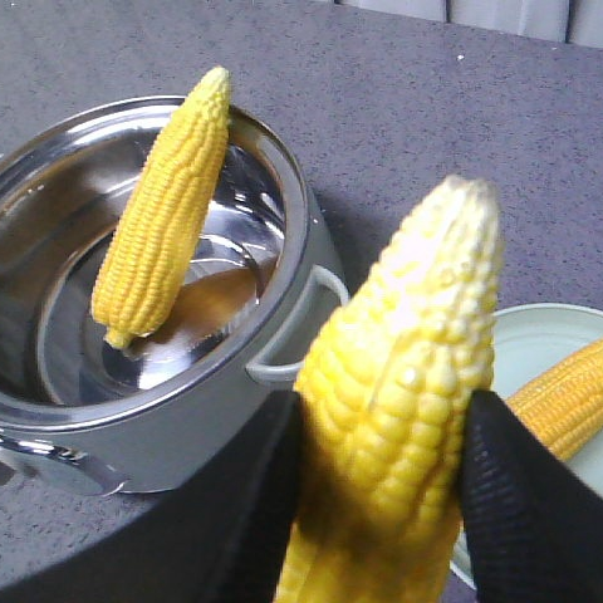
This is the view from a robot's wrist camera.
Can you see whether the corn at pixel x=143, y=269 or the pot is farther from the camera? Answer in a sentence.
It would be the corn.
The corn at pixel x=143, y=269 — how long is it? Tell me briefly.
About 7.8 inches, I think.
